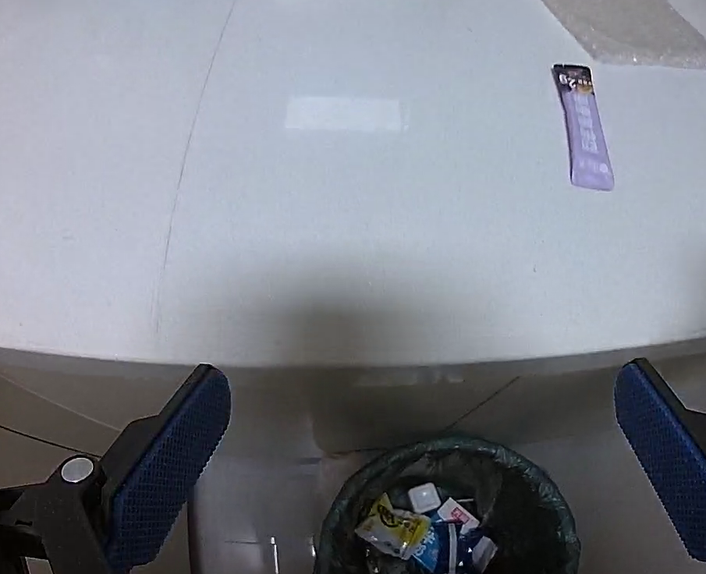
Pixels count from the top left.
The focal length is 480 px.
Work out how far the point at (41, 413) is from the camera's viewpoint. 40.7cm
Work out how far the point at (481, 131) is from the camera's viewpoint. 25.6cm
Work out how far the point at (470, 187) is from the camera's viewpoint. 23.8cm
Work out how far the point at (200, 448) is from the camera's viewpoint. 10.1cm
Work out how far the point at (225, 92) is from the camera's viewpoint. 26.3cm
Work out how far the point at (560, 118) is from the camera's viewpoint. 26.4cm
